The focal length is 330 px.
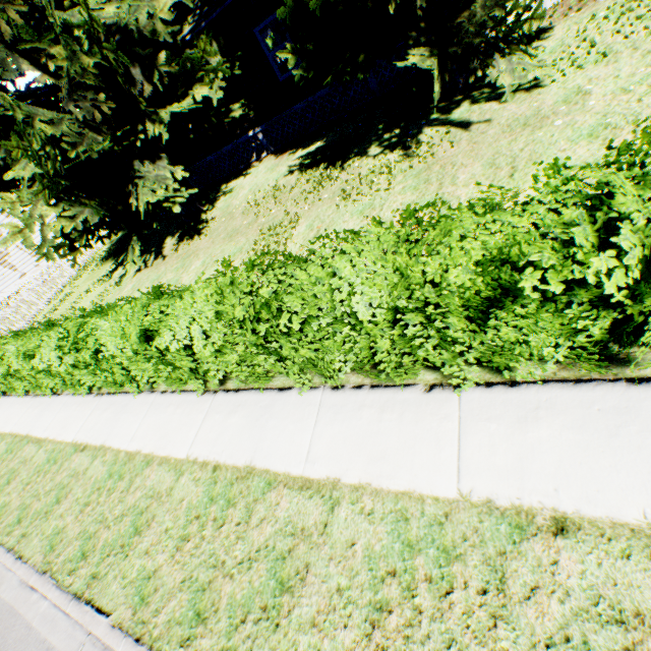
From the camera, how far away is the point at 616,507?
2447mm

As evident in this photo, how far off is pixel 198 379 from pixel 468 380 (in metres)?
4.84

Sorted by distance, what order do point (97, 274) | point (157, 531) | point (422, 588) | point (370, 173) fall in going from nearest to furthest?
point (422, 588) < point (157, 531) < point (370, 173) < point (97, 274)

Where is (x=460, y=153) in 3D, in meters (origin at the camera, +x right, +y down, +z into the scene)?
(2.77, -3.54, 6.69)

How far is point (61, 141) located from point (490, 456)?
40.7 ft

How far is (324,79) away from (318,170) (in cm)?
225

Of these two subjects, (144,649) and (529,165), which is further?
(529,165)

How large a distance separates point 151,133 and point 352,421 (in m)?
10.4

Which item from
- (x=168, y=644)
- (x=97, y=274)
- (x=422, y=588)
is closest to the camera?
(x=422, y=588)

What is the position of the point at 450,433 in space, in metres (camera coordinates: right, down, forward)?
(1.28, 1.12, 3.35)

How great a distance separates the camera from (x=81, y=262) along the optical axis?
19281 millimetres

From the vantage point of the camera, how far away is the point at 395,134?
29.1ft

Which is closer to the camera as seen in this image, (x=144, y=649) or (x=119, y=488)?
(x=144, y=649)

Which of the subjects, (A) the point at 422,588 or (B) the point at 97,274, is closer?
(A) the point at 422,588

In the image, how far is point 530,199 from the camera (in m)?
2.74

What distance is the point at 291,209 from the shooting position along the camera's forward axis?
30.4 ft

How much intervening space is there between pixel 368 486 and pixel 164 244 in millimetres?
13498

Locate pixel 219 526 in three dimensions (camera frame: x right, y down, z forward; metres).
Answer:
(-1.31, 2.48, 4.02)

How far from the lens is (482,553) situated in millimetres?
2654

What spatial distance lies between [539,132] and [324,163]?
234 inches

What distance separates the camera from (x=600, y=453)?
8.79 ft

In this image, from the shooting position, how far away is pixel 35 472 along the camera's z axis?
7.08m

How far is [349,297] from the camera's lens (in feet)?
10.0
